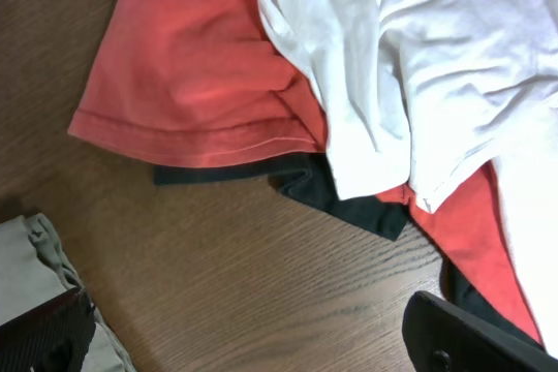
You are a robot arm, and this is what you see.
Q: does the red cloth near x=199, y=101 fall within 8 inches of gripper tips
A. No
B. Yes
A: B
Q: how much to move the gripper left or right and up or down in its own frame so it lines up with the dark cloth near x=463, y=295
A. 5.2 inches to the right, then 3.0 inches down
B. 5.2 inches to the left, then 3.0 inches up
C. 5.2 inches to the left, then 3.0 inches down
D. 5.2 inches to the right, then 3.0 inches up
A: A
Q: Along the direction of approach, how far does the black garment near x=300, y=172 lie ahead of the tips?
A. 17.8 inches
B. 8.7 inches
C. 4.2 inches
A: C
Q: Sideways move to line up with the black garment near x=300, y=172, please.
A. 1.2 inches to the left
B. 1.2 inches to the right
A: B
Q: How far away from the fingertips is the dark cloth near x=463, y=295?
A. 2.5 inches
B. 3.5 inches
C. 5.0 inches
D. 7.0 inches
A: D
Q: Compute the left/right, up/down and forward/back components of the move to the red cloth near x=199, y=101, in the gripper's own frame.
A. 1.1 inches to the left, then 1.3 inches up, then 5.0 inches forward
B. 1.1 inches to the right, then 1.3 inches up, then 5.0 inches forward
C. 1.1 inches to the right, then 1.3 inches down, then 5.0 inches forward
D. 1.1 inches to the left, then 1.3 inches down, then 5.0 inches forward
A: A
